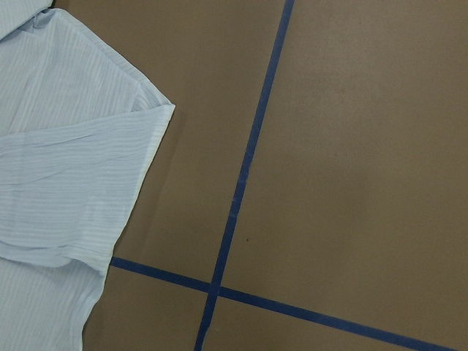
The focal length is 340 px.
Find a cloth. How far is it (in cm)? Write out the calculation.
Pixel: (85, 120)
Opposite edges: (87, 28), (87, 319)
Apparent span = 319 − 28 = 291 px
Real span ≈ 33.1 cm
Distance = focal length × real span ÷ apparent span = 340 × 33.1 ÷ 291 = 38.7 cm
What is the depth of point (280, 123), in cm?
37.1
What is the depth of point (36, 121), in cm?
39.3
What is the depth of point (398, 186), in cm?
35.0
